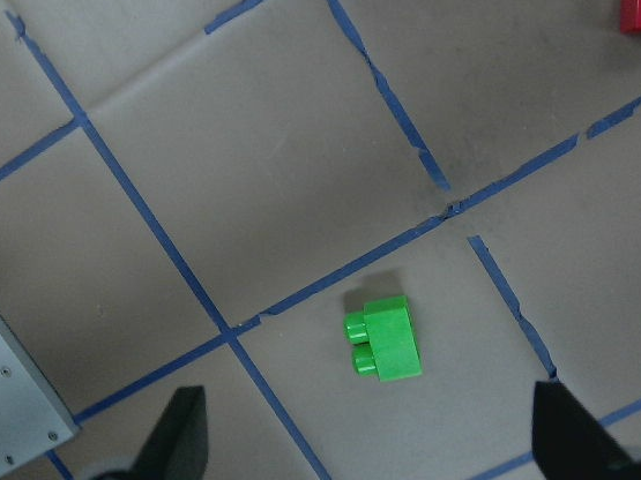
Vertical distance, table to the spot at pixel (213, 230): 0.0cm
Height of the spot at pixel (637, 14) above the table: 3.1cm
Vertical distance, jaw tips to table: 31.0cm
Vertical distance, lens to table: 45.7cm
